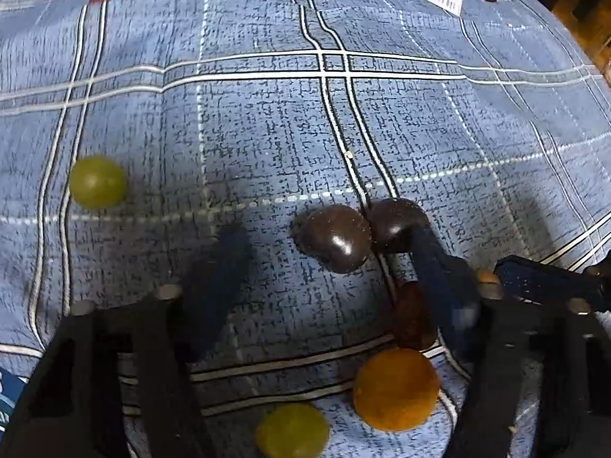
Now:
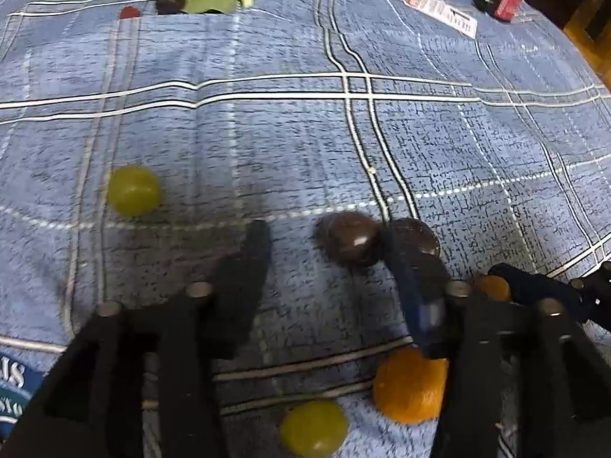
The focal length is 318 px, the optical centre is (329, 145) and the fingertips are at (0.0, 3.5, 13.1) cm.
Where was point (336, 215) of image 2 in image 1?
[310, 203]
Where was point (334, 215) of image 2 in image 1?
[308, 203]
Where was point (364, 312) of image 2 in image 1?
[344, 308]
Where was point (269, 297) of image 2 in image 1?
[241, 291]
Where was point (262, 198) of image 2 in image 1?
[230, 185]
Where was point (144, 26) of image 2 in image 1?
[112, 9]
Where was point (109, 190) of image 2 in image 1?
[73, 182]
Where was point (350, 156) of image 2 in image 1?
[326, 139]
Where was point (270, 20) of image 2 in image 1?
out of view
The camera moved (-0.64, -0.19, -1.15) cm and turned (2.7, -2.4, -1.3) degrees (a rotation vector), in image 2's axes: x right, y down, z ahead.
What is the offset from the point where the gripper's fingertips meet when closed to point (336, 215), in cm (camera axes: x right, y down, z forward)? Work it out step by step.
Match in image 1: (310, 203)
Lens distortion: small
Without the rotation = (310, 203) rotated by (-2.7, 2.4, 1.3) degrees = (322, 218)
Parallax in x = 322 - 336 = -14 px
Pixels from centre = 322 - 329 = -7 px
Depth = (focal length * move right - pixels from centre * move ahead) / parallax = (318 * (-0.64) - (-7) * (-1.15)) / (-14) = (-203.52 - 8.05) / (-14) = -211.57 / (-14) = 15.1 cm
Right of the camera = (x - centre x) * depth / focal length = (336 - 329) * 15.1 / 318 = 0.3 cm
Down from the camera = (y - centre y) * depth / focal length = (215 - 145) * 15.1 / 318 = 3.3 cm
From the fingertips = (right, down, depth) - fingertips = (0.3, 3.3, 15.1) - (0.0, 3.5, 13.1) = (0.3, -0.2, 2.0) cm
If I closed now, would that point be between the fingertips? no
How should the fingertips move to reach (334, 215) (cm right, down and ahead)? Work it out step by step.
Match in image 1: (308, 203)
Lens distortion: small
Without the rotation = (308, 203) rotated by (-2.7, 2.4, 1.3) degrees = (320, 218)
Parallax in x = 320 - 334 = -14 px
Pixels from centre = 320 - 329 = -9 px
Depth = (focal length * move right - pixels from centre * move ahead) / parallax = (318 * (-0.64) - (-9) * (-1.15)) / (-14) = (-203.52 - 10.35) / (-14) = -213.87 / (-14) = 15.3 cm
Right of the camera = (x - centre x) * depth / focal length = (334 - 329) * 15.3 / 318 = 0.2 cm
Down from the camera = (y - centre y) * depth / focal length = (215 - 145) * 15.3 / 318 = 3.4 cm
From the fingertips = (right, down, depth) - fingertips = (0.2, 3.4, 15.3) - (0.0, 3.5, 13.1) = (0.2, -0.1, 2.2) cm
If I closed now, would that point be between the fingertips? no
